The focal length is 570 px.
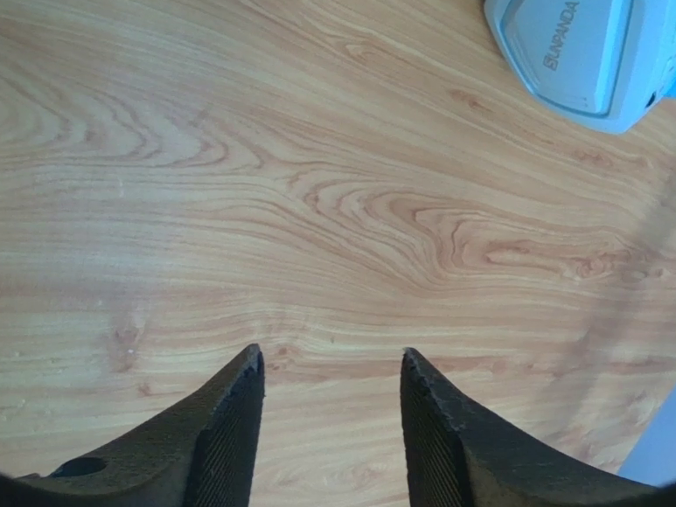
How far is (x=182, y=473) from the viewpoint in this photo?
6.8 cm

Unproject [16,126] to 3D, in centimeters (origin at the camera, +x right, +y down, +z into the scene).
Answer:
(-11.3, -4.4, 19.9)

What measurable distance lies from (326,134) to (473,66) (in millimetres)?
93

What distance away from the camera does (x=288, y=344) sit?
1.059 feet

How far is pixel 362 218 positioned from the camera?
31.1 centimetres

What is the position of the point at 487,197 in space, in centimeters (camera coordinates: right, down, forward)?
(9.4, -3.5, 36.3)

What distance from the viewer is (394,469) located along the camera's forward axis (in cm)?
45.8

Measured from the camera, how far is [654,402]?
2.516 feet

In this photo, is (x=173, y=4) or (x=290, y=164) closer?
(x=173, y=4)

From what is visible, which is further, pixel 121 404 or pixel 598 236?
pixel 598 236

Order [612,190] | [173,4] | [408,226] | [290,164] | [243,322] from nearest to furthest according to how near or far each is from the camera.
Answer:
[173,4] → [290,164] → [243,322] → [408,226] → [612,190]

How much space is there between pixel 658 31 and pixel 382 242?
0.164 metres

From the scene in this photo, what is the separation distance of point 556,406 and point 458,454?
0.560 metres

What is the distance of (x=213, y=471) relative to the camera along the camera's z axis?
0.082m

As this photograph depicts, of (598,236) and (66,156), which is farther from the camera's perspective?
(598,236)

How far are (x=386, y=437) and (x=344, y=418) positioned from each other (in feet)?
0.196

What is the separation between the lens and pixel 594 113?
0.287 metres

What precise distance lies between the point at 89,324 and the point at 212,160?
91mm

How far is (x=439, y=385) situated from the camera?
112 millimetres

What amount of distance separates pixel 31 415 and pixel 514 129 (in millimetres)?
302

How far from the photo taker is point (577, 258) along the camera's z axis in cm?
46.1

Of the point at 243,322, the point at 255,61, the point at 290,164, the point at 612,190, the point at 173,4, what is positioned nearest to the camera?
the point at 173,4

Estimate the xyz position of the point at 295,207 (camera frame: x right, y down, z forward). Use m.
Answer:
(-0.021, -0.022, 0.283)
